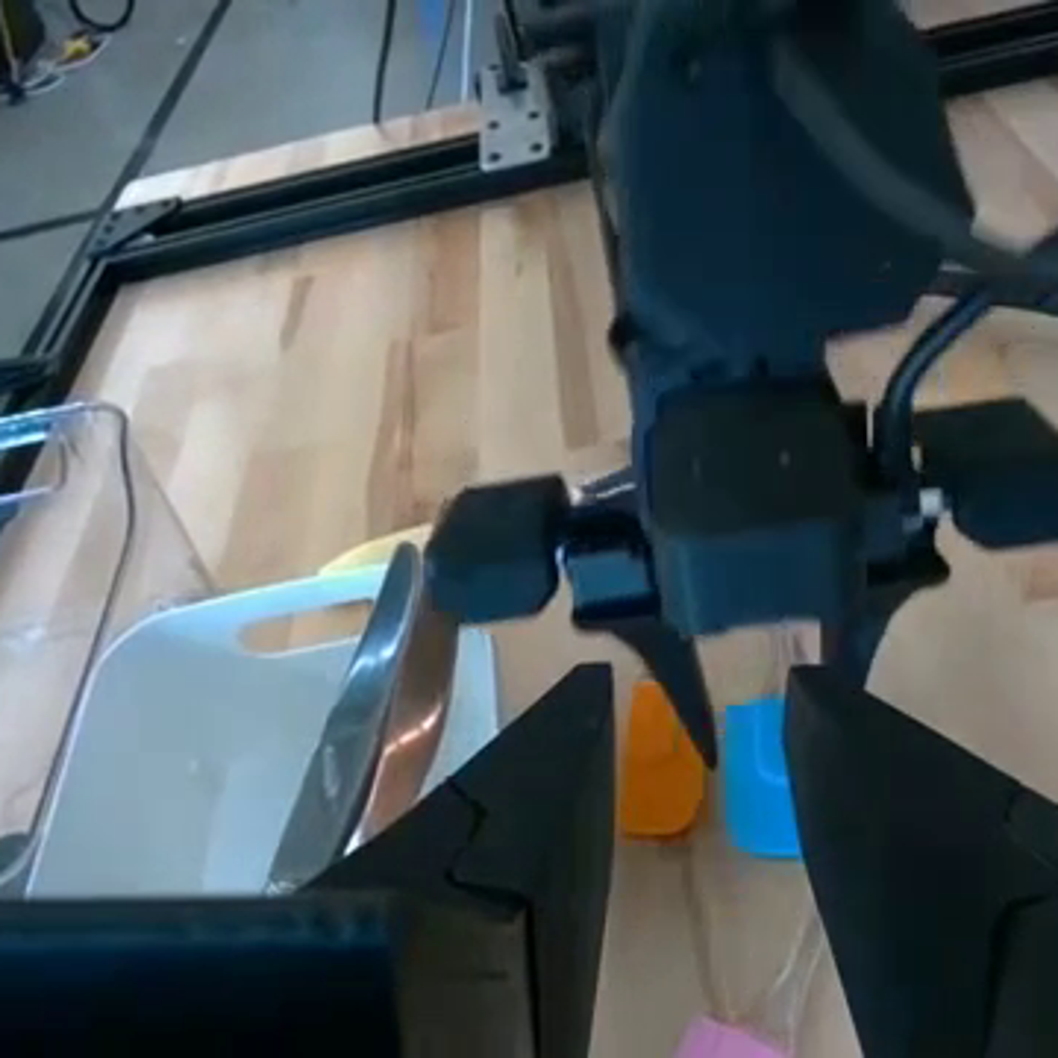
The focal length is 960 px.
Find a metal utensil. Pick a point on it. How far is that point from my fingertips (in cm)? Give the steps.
Where the fingertips would meet: at (705, 704), depth ≈ 11.0 cm
Metal utensil: at (383, 733), depth ≈ 28.9 cm
Forward = object depth − fingertip depth = 28.9 − 11.0 = 17.9 cm
Right of the fingertips ≈ -8.1 cm
Down from the fingertips ≈ 4.0 cm
Straight-line distance = √(forward² + right² + down²) = √(17.9² + (-8.1)² + 4.0²) = 20.1 cm
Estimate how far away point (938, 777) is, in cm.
7.6
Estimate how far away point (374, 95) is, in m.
3.043
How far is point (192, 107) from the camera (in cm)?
330.2
